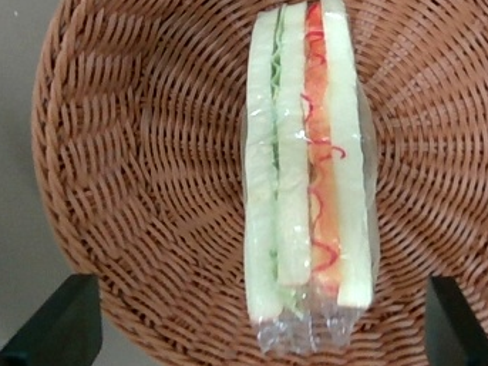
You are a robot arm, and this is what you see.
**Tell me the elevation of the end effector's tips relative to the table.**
Approx. 16.5cm

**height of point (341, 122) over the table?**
Approx. 8.4cm

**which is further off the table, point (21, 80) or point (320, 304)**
Point (320, 304)

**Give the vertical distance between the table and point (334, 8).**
Approx. 4.3cm

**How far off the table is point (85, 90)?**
Approx. 4.0cm

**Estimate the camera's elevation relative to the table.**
Approx. 31.1cm

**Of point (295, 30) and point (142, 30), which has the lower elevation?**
Point (142, 30)

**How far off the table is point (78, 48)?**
Approx. 4.9cm

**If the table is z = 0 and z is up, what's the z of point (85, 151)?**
Approx. 3.8cm

